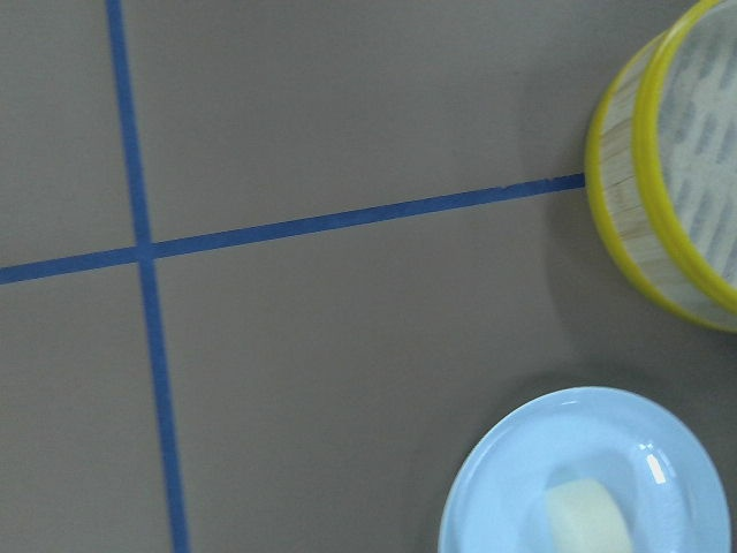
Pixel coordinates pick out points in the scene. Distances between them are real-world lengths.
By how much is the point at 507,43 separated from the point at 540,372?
226mm

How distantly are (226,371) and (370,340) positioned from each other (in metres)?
0.092

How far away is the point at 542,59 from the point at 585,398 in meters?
0.231

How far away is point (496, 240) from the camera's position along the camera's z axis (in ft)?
1.169

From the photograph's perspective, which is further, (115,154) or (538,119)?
(538,119)

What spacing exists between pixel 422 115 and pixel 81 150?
8.67 inches

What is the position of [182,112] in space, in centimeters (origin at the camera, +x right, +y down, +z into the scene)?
(-12.0, -10.7, 34.5)

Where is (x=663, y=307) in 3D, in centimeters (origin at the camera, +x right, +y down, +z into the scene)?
(19.6, 1.9, 35.4)

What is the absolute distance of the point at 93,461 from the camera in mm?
321

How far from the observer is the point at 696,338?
0.362 m

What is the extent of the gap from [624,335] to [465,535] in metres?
0.166

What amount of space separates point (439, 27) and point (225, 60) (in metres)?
0.146

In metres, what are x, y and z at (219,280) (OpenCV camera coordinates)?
(-0.094, 0.001, 0.337)

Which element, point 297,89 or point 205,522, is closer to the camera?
point 205,522

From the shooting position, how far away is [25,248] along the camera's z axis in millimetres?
328

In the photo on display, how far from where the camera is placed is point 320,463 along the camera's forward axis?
0.333 m

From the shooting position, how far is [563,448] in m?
0.344

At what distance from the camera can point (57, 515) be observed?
316 millimetres

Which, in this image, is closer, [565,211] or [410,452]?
[410,452]

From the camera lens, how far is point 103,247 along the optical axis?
33.2cm

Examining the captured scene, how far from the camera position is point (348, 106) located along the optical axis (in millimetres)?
355
